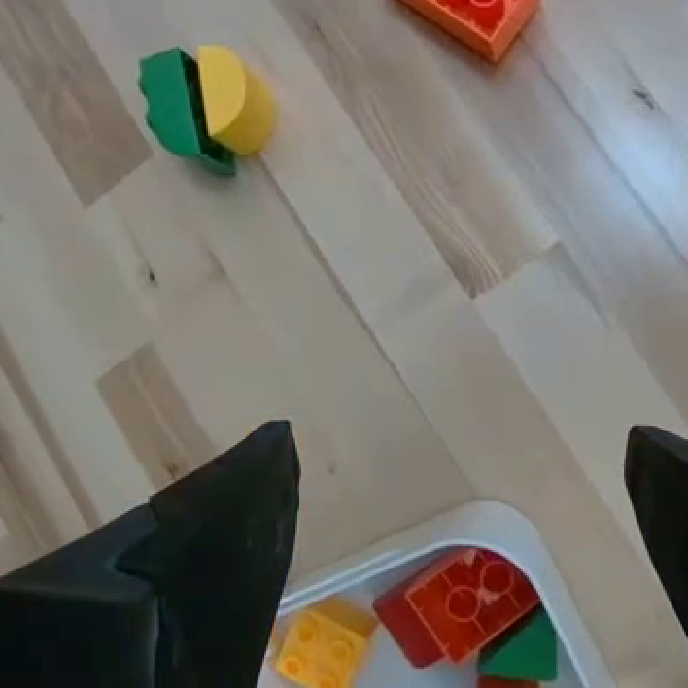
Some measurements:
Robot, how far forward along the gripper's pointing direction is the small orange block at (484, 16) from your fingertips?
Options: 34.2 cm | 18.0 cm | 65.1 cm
18.0 cm
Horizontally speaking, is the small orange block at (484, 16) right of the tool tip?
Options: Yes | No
Yes
